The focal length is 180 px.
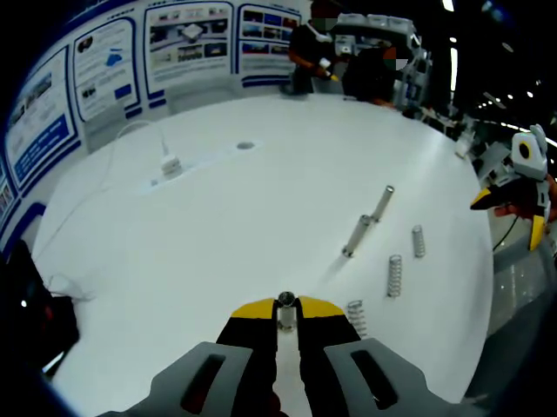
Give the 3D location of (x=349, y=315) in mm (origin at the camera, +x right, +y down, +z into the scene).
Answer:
(66, 100, 151)

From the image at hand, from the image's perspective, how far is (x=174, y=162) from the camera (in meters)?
0.276

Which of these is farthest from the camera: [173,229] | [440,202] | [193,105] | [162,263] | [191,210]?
[193,105]

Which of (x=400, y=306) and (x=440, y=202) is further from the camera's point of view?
(x=440, y=202)

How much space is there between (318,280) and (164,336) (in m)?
0.168

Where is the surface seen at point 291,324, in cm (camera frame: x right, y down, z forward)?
(0.8, 9.8, 14.0)

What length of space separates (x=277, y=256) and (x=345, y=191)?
0.163 m

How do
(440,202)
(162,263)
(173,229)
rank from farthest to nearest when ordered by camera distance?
(440,202)
(173,229)
(162,263)

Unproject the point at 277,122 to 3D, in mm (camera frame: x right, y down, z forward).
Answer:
(-14, -278, 523)

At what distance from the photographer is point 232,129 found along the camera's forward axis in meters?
0.471

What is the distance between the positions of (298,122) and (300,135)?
11.2cm

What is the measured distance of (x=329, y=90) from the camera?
1235mm

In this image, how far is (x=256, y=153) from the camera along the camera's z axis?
365 mm

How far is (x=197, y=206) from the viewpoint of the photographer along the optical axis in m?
0.248

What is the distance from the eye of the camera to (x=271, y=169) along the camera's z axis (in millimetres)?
322

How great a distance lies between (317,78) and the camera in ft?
3.667

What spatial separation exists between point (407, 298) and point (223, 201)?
273mm

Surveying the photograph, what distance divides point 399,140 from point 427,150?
148 mm

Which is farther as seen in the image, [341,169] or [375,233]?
[341,169]

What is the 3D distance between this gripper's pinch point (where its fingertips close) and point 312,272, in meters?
0.076

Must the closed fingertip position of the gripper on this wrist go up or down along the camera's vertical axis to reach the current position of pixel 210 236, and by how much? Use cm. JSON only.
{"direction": "up", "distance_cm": 3.0}

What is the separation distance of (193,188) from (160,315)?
0.667ft

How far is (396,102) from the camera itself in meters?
1.697

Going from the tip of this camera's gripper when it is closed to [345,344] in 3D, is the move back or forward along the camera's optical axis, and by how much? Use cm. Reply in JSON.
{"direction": "back", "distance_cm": 6.0}

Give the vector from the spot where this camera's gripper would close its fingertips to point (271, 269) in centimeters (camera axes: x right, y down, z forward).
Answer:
(-1.4, 0.1, 7.1)

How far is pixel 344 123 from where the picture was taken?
0.579 meters

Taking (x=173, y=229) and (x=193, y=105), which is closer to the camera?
(x=173, y=229)
